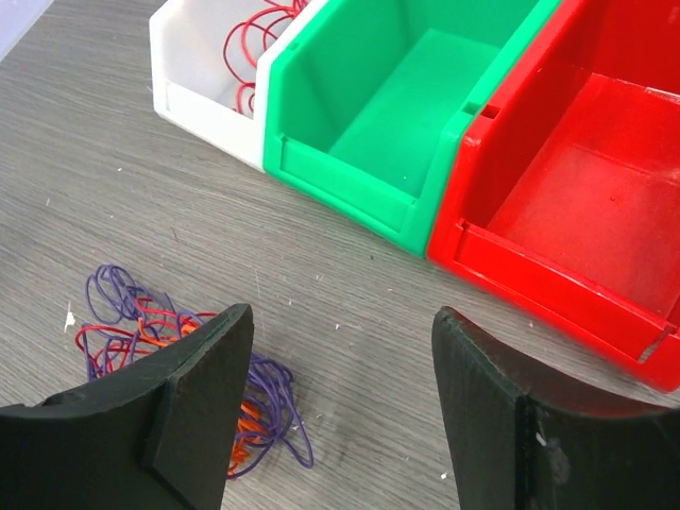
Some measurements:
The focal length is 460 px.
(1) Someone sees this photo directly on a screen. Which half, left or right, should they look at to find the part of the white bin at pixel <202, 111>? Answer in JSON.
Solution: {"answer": "left"}
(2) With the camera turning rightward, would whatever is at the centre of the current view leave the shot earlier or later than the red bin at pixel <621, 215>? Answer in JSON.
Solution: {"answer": "earlier"}
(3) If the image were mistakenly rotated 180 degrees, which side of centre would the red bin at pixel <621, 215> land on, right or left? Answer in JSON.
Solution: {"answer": "left"}
